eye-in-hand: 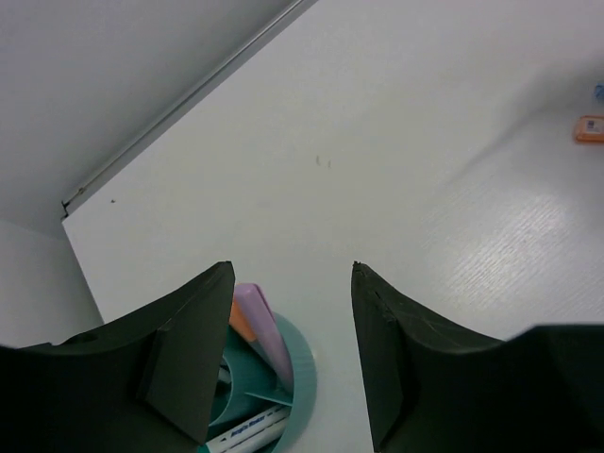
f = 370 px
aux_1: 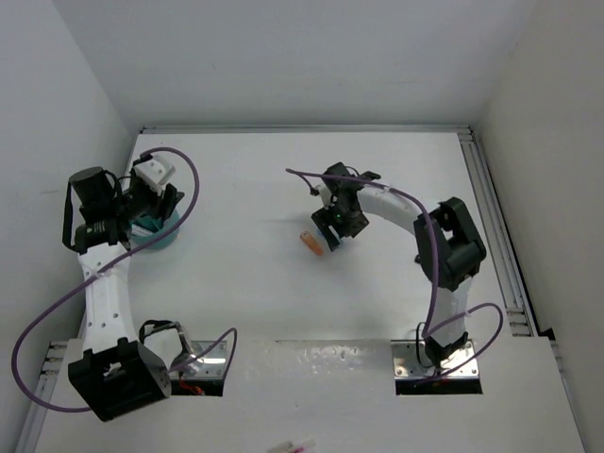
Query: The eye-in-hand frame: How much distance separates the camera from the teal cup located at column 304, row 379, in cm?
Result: 32.8 cm
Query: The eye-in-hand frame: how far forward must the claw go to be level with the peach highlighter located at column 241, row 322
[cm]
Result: 5.5 cm
